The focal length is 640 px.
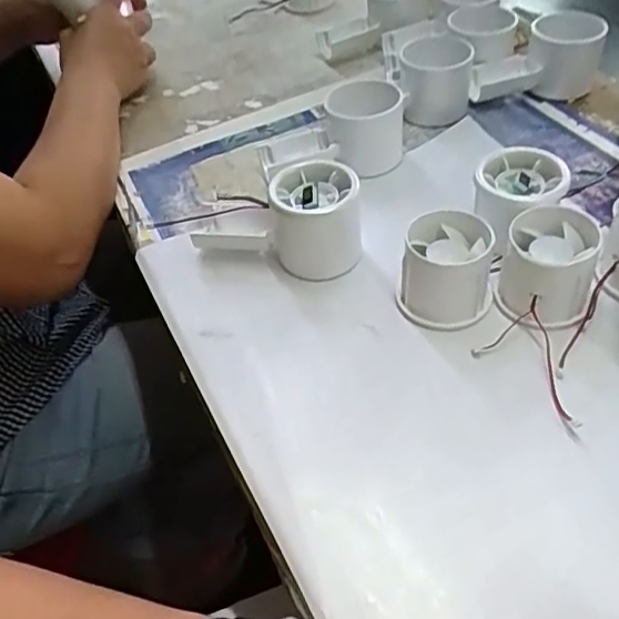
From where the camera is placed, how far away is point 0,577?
0.921ft

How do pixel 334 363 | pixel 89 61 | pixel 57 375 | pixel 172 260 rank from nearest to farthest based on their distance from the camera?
pixel 334 363, pixel 172 260, pixel 89 61, pixel 57 375

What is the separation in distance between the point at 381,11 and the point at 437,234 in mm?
350

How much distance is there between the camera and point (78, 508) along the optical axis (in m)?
0.599

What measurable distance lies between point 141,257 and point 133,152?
15.1 centimetres

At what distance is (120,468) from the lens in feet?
1.970

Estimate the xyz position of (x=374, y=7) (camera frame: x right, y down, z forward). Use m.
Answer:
(0.064, -0.299, 0.634)

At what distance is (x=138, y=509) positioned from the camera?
732mm

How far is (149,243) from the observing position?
0.468 metres

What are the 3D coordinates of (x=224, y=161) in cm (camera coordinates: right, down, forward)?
(-7.2, -12.5, 54.2)

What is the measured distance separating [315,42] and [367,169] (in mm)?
205

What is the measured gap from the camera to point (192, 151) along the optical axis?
1.779ft

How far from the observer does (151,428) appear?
0.677 meters

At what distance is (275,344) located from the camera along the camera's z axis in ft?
1.264

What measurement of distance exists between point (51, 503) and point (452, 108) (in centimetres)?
48.6

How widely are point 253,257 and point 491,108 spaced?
27.0cm

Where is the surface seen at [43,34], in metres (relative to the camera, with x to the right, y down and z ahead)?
(-0.253, -0.262, 0.612)

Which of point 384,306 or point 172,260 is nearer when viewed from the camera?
point 384,306

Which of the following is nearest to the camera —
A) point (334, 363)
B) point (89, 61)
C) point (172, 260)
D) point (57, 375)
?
point (334, 363)

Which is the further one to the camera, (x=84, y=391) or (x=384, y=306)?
(x=84, y=391)

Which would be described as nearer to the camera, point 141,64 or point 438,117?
point 438,117

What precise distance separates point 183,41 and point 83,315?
31.6 centimetres

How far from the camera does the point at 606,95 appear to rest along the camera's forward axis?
55.8 cm
